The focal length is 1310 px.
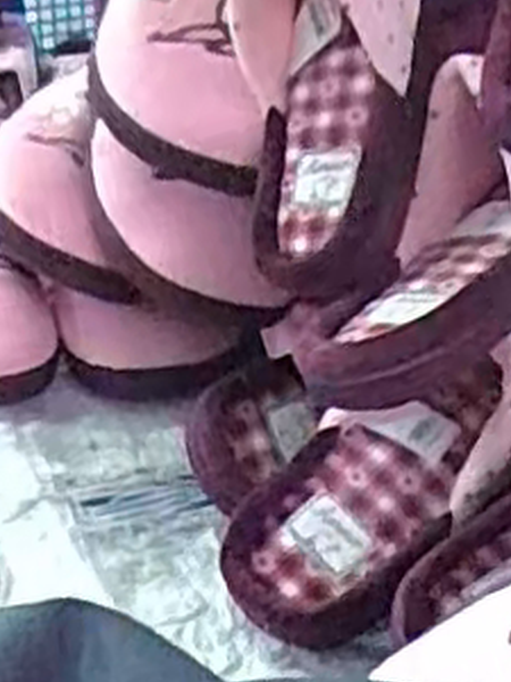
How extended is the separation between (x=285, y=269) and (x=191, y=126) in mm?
91

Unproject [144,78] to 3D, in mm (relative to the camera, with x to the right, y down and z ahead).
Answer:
(-48, -113, 582)

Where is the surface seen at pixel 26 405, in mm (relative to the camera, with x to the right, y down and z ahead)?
(-114, 33, 664)

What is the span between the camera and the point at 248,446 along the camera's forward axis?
1.925 feet

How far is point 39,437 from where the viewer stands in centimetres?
63.7

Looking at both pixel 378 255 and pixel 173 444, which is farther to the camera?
pixel 173 444

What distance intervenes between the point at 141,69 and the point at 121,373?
162 millimetres

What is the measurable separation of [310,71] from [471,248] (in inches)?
4.13

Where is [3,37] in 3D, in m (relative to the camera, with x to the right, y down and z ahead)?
(-0.252, -0.303, 1.369)

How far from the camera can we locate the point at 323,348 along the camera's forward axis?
483 millimetres

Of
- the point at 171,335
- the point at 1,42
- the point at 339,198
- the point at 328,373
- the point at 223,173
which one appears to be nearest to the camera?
the point at 328,373

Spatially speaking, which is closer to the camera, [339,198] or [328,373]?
[328,373]

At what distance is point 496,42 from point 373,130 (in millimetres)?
60

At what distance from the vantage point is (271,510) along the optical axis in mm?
537

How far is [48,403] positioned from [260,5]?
9.19 inches

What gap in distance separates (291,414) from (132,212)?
12.3 cm

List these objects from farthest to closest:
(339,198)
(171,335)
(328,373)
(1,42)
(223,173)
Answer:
(1,42)
(171,335)
(223,173)
(339,198)
(328,373)

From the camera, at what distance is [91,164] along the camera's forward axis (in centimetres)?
66.9

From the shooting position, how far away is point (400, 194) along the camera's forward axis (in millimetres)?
532

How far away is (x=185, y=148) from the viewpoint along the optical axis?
0.593m

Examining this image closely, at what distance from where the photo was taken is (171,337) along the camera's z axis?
2.172 ft

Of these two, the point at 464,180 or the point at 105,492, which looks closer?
the point at 464,180

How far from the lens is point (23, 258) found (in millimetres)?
660
